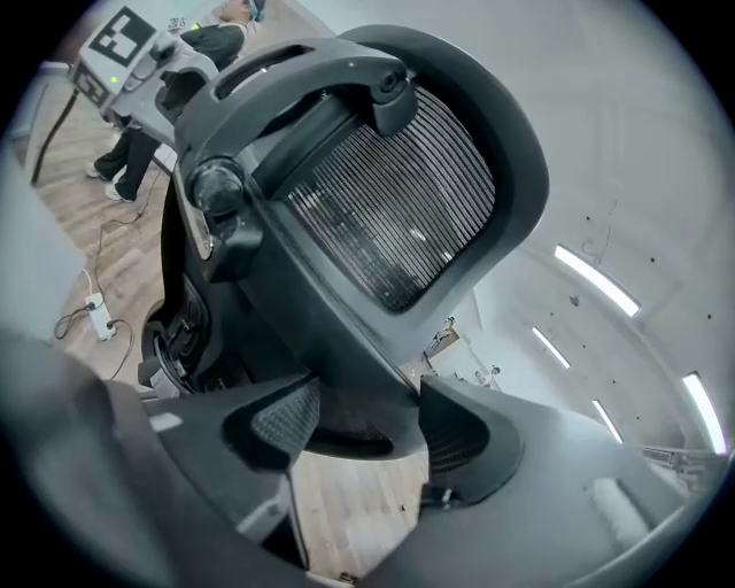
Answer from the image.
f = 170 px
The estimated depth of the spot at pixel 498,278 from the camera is 11 feet.
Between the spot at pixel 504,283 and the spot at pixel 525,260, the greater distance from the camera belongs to the spot at pixel 504,283.
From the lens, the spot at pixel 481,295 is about 12 feet away.
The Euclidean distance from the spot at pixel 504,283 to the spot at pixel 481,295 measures 2 feet.
